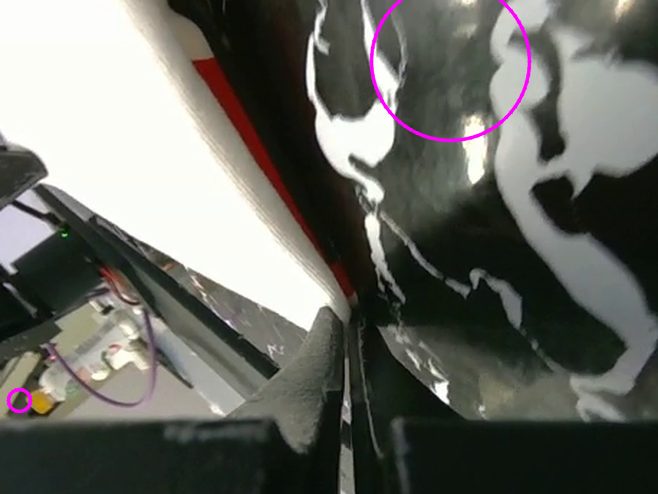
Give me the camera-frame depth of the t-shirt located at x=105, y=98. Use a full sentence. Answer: The t-shirt located at x=105, y=98 lies at roughly 14.2 cm from the camera.
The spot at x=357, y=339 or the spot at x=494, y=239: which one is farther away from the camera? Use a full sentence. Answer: Between the spot at x=357, y=339 and the spot at x=494, y=239, the one lying at greater depth is the spot at x=357, y=339.
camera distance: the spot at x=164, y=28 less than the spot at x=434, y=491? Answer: No.
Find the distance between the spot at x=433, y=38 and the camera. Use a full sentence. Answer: The spot at x=433, y=38 sits 6.9 cm from the camera.
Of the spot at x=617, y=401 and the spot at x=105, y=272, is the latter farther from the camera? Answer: Yes.
